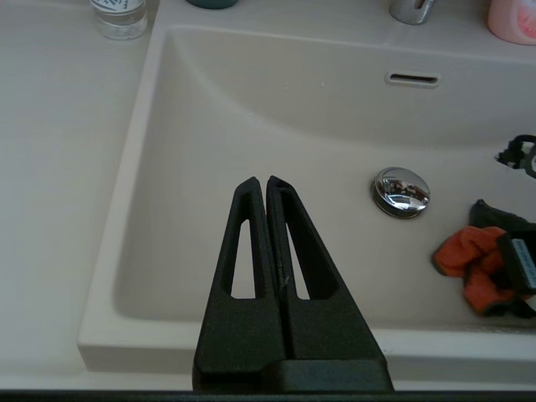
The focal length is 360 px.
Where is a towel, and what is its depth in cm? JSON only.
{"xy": [468, 257], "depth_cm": 37.4}
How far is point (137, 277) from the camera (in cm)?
26.0
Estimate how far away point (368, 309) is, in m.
0.368
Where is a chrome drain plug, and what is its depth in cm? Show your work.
Location: (401, 192)
Opposite edges: (374, 176), (425, 209)
Apparent size = sqrt((425 - 374)^2 + (209 - 176)^2) = 61 px
Real size ≈ 7.0 cm
Depth = focal length * real size / apparent size = 360 * 7.0 / 61 = 41.3 cm
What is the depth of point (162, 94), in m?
0.338
